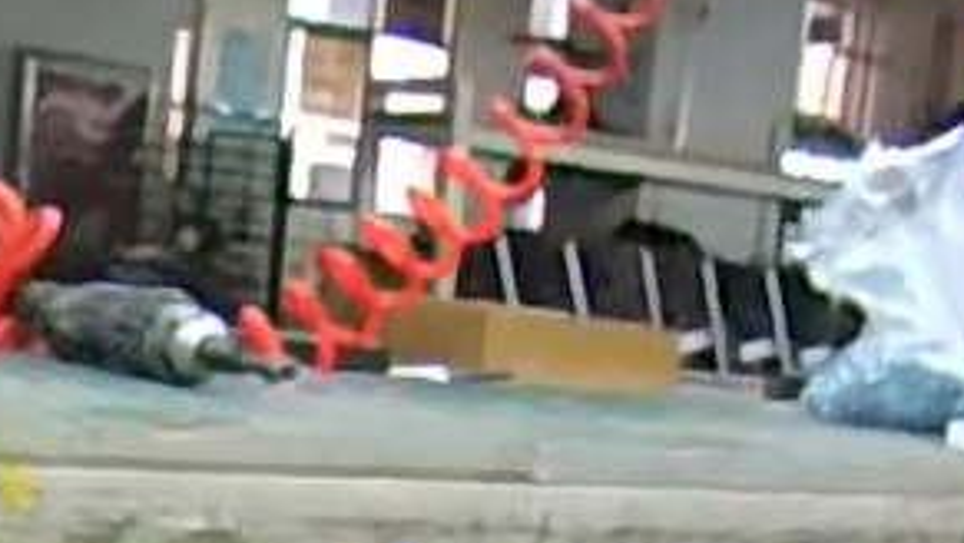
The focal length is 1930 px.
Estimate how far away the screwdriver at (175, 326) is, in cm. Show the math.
Edges: (16, 306), (299, 367)
Real size across the line of sight: about 16.2 cm
Apparent size = sqrt((299 - 16)^2 + (367 - 306)^2) = 289 px
Depth = focal length * real size / apparent size = 1930 * 16.2 / 289 = 108.2 cm
